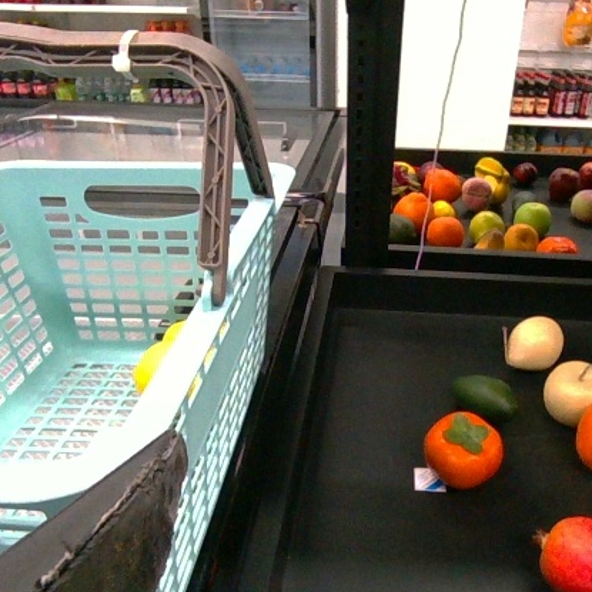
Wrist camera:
Prompt: After a quarter turn counterclockwise, is the persimmon at (x=462, y=450) below or above the pomegranate at (x=584, y=562)?
(a) below
(b) above
Response: (a)

Prompt: If the pomegranate at (x=584, y=562) were shoved sideways into the persimmon at (x=462, y=450), which side of the pomegranate at (x=584, y=562) would take the hit, right or left, as the camera sees it?
(a) right
(b) left
Response: (b)

